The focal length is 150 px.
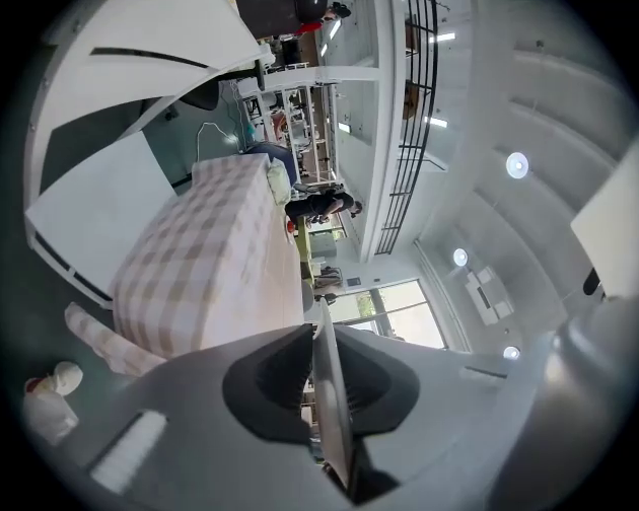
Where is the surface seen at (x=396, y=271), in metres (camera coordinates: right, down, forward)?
(2.691, 0.564, 5.059)

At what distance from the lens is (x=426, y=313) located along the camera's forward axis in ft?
13.793

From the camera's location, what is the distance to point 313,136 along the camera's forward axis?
7.800 ft

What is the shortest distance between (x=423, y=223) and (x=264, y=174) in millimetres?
5634

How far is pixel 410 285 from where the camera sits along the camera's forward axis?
15.897ft

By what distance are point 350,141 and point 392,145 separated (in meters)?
1.622

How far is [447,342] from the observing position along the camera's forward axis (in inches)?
133.54

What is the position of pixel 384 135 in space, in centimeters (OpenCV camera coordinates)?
(125.6, -230.8, 235.0)

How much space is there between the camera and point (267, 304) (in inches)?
13.85

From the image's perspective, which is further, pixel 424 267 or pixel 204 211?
pixel 424 267

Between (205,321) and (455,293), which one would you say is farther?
(455,293)

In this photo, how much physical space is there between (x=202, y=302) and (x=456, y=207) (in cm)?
559.3

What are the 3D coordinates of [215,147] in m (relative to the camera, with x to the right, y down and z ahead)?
(-1.094, -1.126, 1.221)

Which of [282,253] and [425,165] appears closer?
[282,253]

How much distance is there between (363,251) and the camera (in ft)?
16.668

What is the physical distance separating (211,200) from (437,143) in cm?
521.6

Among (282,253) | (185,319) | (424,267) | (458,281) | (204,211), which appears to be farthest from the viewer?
(424,267)

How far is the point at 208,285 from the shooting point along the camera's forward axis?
17.7 centimetres

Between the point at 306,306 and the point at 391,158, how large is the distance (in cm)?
326.1

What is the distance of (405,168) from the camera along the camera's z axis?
312.8 centimetres

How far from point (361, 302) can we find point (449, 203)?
13.571 ft

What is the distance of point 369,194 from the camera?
11.325 feet

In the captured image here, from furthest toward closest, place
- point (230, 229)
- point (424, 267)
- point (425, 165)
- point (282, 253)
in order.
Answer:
point (424, 267), point (425, 165), point (282, 253), point (230, 229)
